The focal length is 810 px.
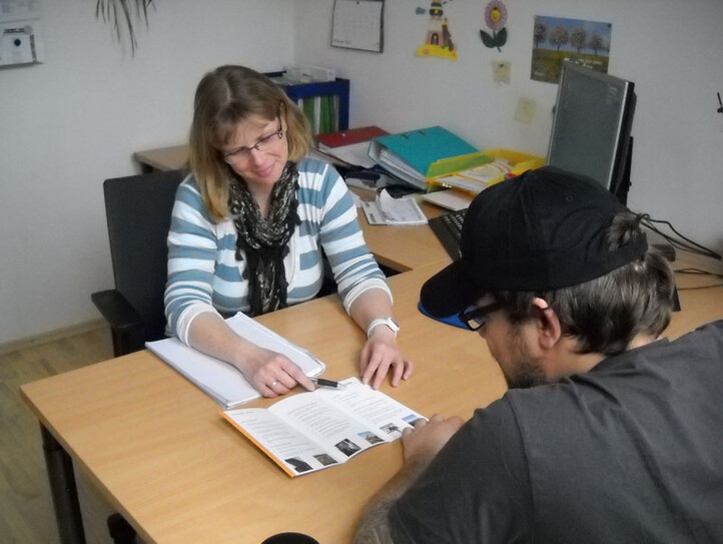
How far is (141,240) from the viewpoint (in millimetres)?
2016

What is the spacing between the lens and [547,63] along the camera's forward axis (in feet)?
8.29

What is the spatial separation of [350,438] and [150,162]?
6.69 feet

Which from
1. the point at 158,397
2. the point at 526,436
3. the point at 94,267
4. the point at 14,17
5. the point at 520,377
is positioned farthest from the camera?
the point at 94,267

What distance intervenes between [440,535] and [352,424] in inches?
19.2

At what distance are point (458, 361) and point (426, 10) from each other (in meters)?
1.67

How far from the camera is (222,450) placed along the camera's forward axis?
134cm

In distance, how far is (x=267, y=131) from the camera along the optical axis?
1795mm

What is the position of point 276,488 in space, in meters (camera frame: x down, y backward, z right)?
(0.33, -1.25, -0.13)

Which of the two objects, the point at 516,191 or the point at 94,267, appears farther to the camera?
the point at 94,267

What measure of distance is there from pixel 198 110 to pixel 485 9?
49.7 inches

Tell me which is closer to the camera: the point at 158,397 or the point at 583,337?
the point at 583,337

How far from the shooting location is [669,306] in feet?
3.41

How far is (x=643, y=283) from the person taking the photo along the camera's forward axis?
999mm

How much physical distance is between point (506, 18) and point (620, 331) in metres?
1.85

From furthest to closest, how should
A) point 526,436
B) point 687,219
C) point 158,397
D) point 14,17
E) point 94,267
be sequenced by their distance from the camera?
point 94,267 > point 14,17 > point 687,219 > point 158,397 > point 526,436

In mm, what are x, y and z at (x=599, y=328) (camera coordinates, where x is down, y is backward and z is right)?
(69, -989, 292)

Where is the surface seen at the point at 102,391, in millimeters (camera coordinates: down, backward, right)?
(223, -1511, -485)

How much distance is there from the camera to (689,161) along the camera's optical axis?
7.33 ft

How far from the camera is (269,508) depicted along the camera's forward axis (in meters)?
1.20

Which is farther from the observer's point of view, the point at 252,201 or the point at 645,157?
the point at 645,157

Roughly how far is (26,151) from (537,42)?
1.85 meters

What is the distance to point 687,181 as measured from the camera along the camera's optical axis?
2252 mm
